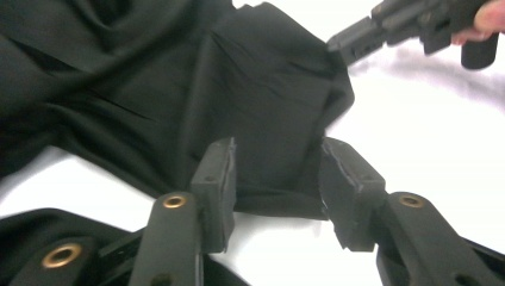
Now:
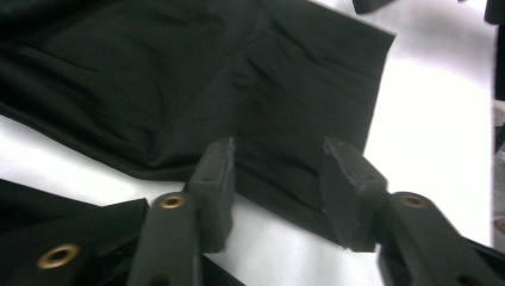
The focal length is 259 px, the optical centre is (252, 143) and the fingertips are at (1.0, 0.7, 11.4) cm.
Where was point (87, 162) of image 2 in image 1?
[131, 191]
